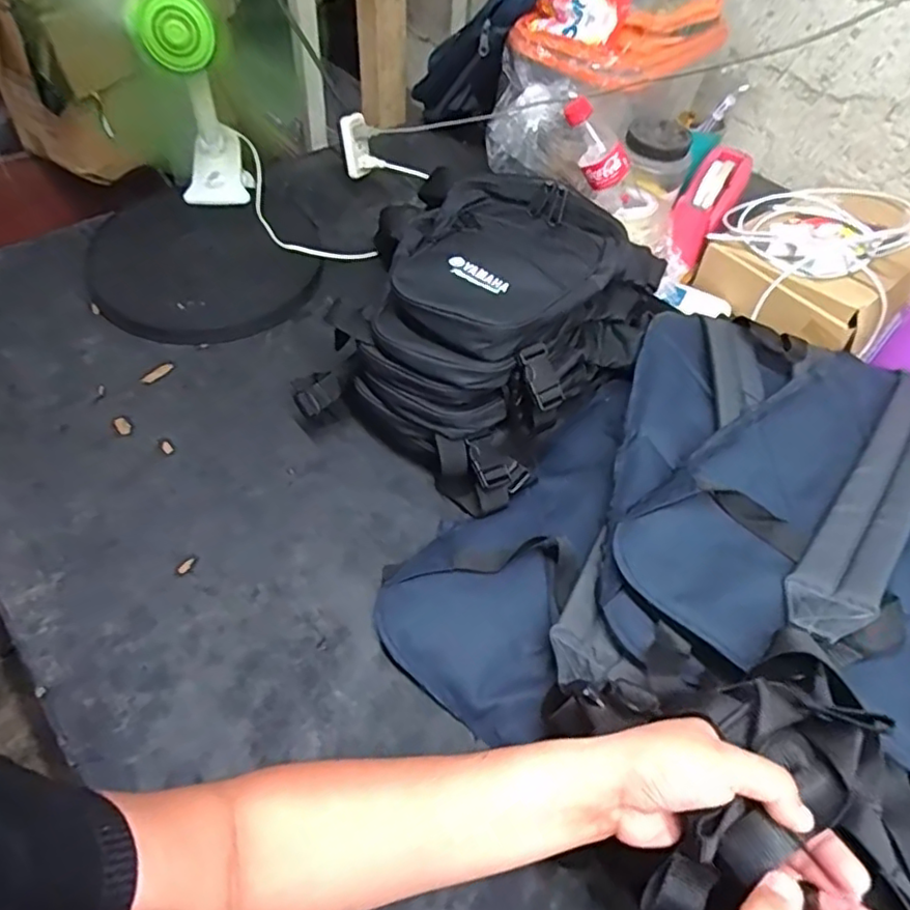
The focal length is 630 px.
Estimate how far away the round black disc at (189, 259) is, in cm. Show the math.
Opposite edges: (88, 246), (314, 292)
Physical span ~ 29.3 cm
Span in the image = sqrt((314 - 88)**2 + (292 - 246)**2) = 231 px
Depth = focal length * physical span / span in the image = 630 * 29.3 / 231 = 79.9 cm
